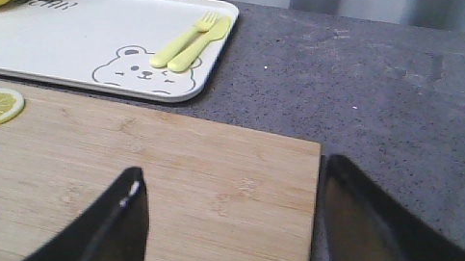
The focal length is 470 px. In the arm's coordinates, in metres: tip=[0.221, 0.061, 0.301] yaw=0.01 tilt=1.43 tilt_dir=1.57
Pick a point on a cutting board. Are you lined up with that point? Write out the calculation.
Cutting board: pixel (231, 189)
Going straight down, the gripper lands: below the image
Error right in the image: about 0.002 m
Error up in the image: about 0.188 m
Image right, in the arm's axes = (cos(yaw), sin(yaw)) = (cos(0.01), sin(0.01)) = (1.000, 0.010)
Image up, in the arm's axes = (-sin(yaw), cos(yaw)) = (-0.010, 1.000)
Move = error right * image right + error up * image up = 0.002 * (1.000, 0.010) + 0.188 * (-0.010, 1.000) = (0.000, 0.188) m
Goal = tip + move = (0.221, 0.061) + (0.000, 0.188) = (0.221, 0.249) m
Length of the move = sqrt(0.000^2 + 0.188^2) = 0.188 m
Lined up (within 0.02 m)? 0.188 >= 0.02, so no
